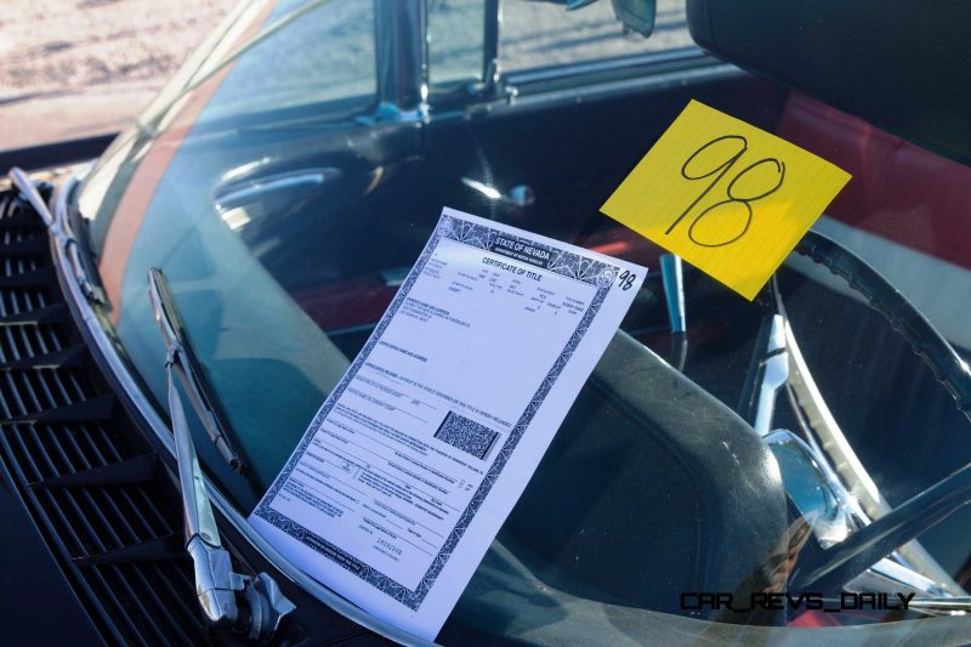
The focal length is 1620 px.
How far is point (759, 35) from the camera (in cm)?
118.7
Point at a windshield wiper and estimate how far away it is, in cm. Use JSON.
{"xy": [199, 504], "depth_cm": 107.3}
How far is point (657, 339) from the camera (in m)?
1.144
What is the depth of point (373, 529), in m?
1.070
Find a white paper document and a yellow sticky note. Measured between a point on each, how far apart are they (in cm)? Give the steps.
White paper document: at (443, 416), depth ~ 108.1 cm
Yellow sticky note: at (725, 196), depth ~ 107.4 cm
Offset in the image plane ~ 23.8 cm
Depth offset = 108.1 - 107.4 = 0.7 cm
Total distance = sqrt(offset in the image plane**2 + depth offset**2) = sqrt(23.8**2 + 0.7**2) = 23.8 cm
